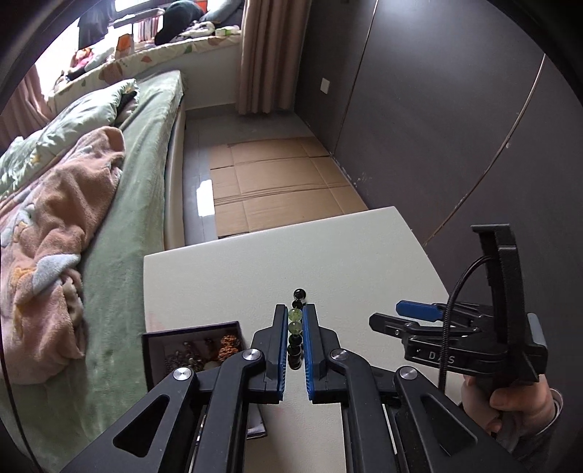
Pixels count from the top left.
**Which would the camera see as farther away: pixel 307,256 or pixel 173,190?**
pixel 173,190

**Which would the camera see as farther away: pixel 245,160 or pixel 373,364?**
pixel 245,160

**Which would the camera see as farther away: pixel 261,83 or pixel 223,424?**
pixel 261,83

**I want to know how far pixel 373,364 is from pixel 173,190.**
0.688 m or so.

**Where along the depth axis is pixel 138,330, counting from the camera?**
It's roughly 0.225 m from the lens.

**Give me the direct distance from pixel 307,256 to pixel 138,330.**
Estimated: 0.254 m.

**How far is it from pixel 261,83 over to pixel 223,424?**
About 1.607 m.

